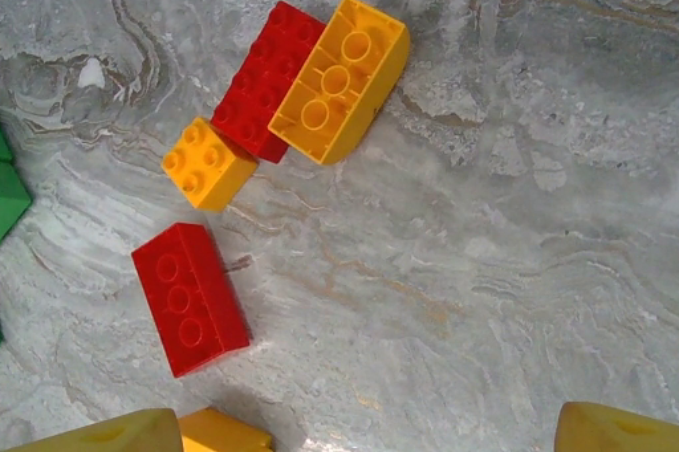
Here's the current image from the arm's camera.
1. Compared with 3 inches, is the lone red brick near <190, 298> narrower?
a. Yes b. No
a. Yes
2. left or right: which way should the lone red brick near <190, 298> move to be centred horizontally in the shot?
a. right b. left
a. right
